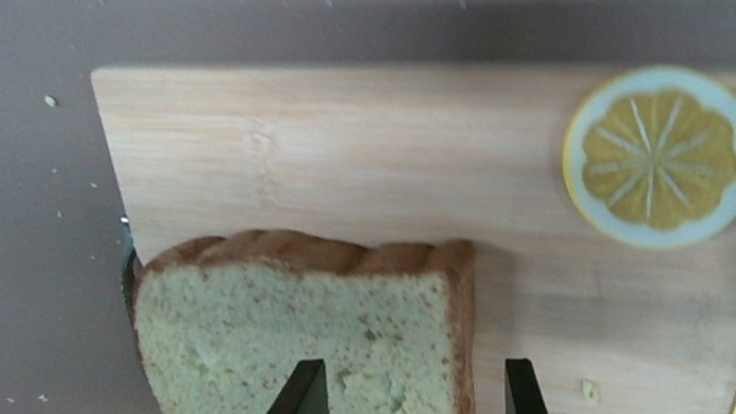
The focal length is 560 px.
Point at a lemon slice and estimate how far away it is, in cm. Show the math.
Position in the image: (661, 160)
Edge pixels: (661, 66), (661, 247)
Size in the image = 247 - 66 = 181 px
Real size: about 5.9 cm
Depth = focal length * real size / size in the image = 560 * 5.9 / 181 = 18.3 cm
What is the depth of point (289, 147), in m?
0.205
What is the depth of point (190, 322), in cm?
22.2
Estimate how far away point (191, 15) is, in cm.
20.7
